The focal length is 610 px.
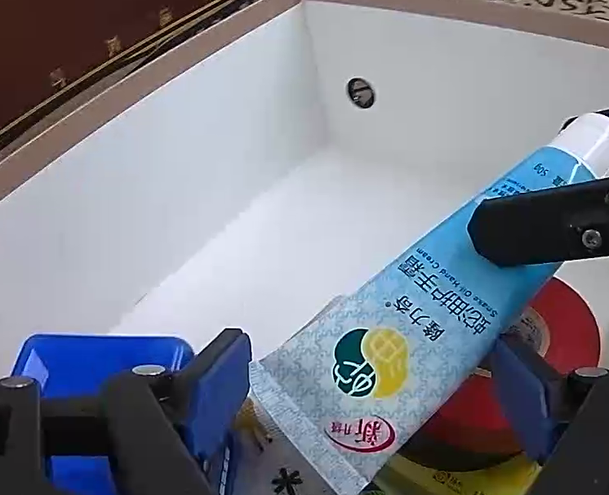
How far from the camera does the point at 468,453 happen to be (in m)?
0.181

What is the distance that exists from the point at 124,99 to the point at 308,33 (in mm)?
129

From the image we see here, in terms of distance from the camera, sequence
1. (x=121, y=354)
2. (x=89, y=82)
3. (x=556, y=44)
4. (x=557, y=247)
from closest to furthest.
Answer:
(x=557, y=247) < (x=121, y=354) < (x=556, y=44) < (x=89, y=82)

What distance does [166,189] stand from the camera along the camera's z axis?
0.301 meters

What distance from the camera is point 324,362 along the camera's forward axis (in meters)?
0.136

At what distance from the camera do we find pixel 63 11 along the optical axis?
0.491 m

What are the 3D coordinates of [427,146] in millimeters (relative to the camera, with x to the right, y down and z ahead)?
(70, -58, 341)

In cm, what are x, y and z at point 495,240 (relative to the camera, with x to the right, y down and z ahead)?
(4.3, -0.1, 13.1)

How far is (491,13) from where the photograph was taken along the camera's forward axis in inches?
10.35

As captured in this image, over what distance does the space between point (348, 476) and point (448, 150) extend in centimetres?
24.3

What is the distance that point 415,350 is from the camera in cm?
13.3

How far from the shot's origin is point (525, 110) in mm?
282

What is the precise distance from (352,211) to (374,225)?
0.71 inches

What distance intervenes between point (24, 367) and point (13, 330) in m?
0.123

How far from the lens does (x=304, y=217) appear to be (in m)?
0.340

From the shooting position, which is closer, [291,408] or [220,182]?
[291,408]

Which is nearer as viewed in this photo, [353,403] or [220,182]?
[353,403]

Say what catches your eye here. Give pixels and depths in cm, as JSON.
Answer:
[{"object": "blue hand cream tube", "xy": [438, 302], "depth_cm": 13.6}]
